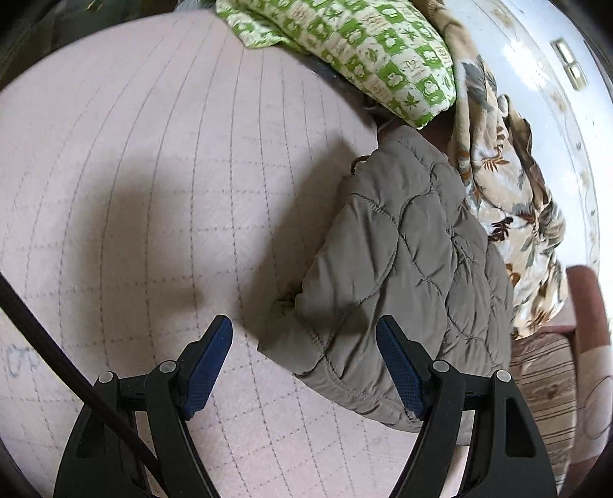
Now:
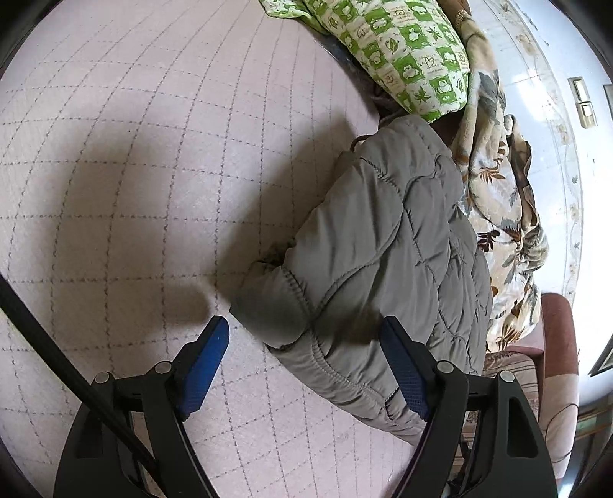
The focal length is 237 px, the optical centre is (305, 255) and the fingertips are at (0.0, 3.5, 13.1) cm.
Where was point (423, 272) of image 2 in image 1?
[426, 289]
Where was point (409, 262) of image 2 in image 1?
[408, 285]
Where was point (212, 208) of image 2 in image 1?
[231, 261]
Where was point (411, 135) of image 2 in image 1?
[402, 154]
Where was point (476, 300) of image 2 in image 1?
[492, 296]
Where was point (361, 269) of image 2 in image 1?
[362, 302]
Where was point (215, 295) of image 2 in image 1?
[245, 334]
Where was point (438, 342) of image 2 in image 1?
[451, 347]
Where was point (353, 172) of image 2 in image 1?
[347, 212]
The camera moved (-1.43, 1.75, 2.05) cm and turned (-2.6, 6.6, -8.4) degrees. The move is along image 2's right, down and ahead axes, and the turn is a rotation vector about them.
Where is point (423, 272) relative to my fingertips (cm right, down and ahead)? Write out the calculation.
Same point in image 1: (426, 289)
Lens distortion: significant, but it mostly cancels in the depth
Without the rotation = (426, 289) rotated by (2.6, -6.6, 8.4) degrees = (388, 291)
Shift in x = 388 − 423 = -35 px
Pixels from centre = 388 − 305 = 83 px
Depth = (focal length × move right − pixels from centre × move ahead) ÷ shift = (237 × (-1.43) − 83 × 2.05) ÷ (-35) = (-338.91 − 170.15) ÷ (-35) = -509.06 ÷ (-35) = 14.5 cm
Right of the camera ≈ 8.0 cm
Down from the camera ≈ 1.1 cm
From the fingertips = (right, down, depth) − fingertips = (8.0, 1.1, 14.5) − (0.0, 3.5, 13.1) = (8.0, -2.4, 1.4) cm
Would the fingertips close on that exact spot? no
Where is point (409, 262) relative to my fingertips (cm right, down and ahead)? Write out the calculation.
Same point in image 1: (408, 285)
Lens distortion: small
Without the rotation = (408, 285) rotated by (2.6, -6.6, 8.4) degrees = (372, 285)
Shift in x = 372 − 409 = -37 px
Pixels from centre = 372 − 305 = 67 px
Depth = (focal length × move right − pixels from centre × move ahead) ÷ shift = (237 × (-1.43) − 67 × 2.05) ÷ (-37) = (-338.91 − 137.35) ÷ (-37) = -476.26 ÷ (-37) = 12.9 cm
Right of the camera ≈ 6.1 cm
Down from the camera ≈ 0.4 cm
From the fingertips = (right, down, depth) − fingertips = (6.1, 0.4, 12.9) − (0.0, 3.5, 13.1) = (6.1, -3.1, -0.2) cm
Would the fingertips close on that exact spot? no
